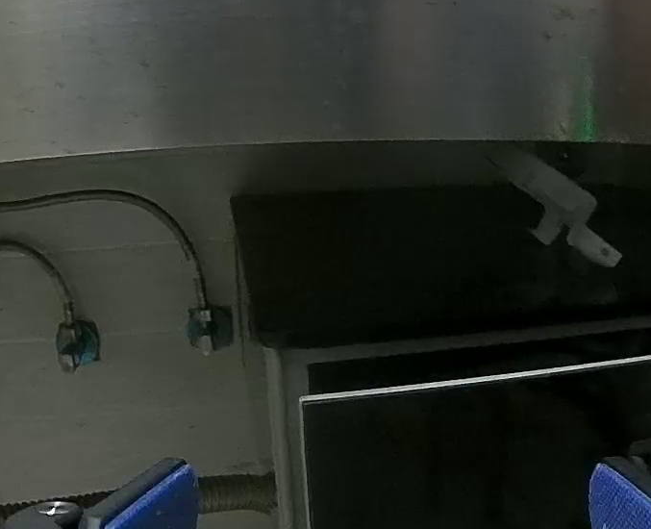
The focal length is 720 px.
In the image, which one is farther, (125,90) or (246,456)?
(246,456)

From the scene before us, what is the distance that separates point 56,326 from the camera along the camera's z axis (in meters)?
0.772

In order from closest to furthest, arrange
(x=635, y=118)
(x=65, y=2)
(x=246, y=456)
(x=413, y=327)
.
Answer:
(x=65, y=2)
(x=635, y=118)
(x=413, y=327)
(x=246, y=456)

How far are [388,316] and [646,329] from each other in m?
0.146

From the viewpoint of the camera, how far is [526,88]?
0.266 metres

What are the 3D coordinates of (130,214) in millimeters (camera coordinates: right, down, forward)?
(-213, -56, 760)

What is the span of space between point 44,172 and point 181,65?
0.554 meters

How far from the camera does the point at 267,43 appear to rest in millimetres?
246

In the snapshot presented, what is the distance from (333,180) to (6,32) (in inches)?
22.74

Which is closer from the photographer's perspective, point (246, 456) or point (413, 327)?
point (413, 327)

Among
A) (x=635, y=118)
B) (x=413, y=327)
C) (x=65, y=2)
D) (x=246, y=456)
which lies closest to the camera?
(x=65, y=2)

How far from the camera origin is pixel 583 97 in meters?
0.270

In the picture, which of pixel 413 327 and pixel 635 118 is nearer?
pixel 635 118

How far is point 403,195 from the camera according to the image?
28.29 inches

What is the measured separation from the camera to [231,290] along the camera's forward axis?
0.795 m

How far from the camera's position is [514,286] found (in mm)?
416

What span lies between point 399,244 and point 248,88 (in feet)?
0.952

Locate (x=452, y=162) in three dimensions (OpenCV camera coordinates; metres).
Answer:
(0.145, -0.119, 0.811)

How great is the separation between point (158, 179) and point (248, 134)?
1.737 ft

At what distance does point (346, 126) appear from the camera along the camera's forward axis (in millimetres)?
260

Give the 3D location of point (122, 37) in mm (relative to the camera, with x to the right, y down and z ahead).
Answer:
(-73, -80, 237)

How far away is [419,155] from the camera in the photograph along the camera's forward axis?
0.804 meters

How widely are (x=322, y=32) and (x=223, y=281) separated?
565 millimetres
